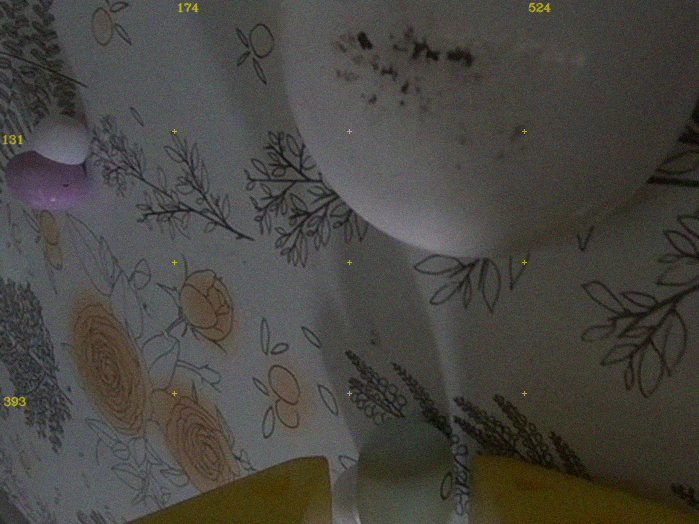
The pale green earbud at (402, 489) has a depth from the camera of 88 mm.
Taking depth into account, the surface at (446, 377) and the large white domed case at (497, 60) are 53 mm apart.
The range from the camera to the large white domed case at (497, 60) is 53 mm.
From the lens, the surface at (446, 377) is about 92 mm away.
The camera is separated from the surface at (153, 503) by 172 mm.
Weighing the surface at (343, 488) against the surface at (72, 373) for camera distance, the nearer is the surface at (343, 488).
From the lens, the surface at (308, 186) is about 102 mm away.
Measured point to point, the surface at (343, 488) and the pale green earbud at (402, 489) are 22 mm apart.
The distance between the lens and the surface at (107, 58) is 135 mm.
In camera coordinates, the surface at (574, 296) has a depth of 75 mm.
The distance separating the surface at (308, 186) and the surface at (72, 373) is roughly 126 mm.
